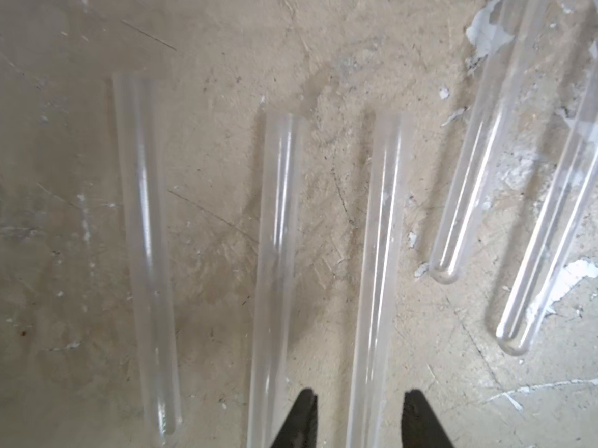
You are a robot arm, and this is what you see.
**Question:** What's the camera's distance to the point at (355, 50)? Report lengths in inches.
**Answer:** 5.3in

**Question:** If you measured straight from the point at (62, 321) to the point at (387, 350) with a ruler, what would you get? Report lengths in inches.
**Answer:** 5.8in

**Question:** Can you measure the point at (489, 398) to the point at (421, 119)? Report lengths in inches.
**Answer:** 4.6in

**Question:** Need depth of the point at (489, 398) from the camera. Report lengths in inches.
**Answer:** 5.5in

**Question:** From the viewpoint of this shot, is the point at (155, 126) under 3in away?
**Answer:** No

